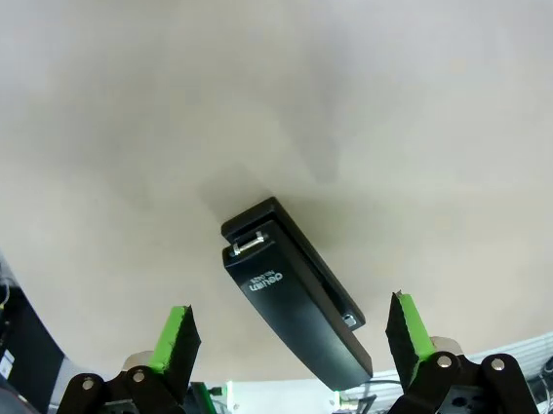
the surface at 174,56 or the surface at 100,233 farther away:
surface at 100,233
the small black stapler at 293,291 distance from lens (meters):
0.157
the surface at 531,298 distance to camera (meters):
0.252
